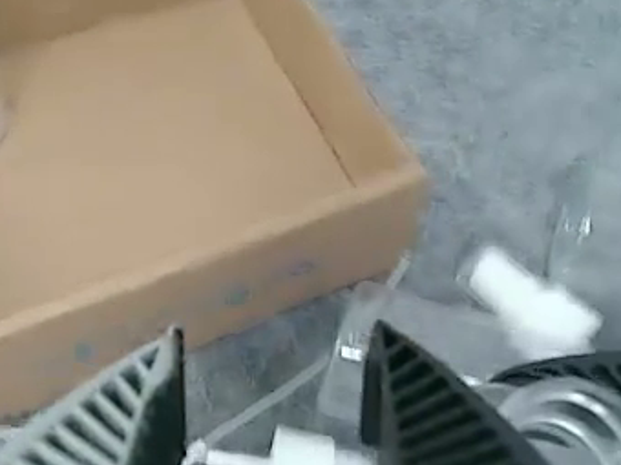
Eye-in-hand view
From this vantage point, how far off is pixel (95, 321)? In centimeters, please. 24.3 cm.
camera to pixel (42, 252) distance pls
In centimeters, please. 31.0 cm.
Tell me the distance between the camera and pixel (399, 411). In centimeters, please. 10.3 cm.
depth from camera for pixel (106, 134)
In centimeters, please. 33.5 cm.
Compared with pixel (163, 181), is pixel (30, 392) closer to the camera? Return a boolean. True
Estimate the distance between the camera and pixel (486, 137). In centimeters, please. 34.1 cm.
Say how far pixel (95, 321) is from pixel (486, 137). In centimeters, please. 18.0 cm.
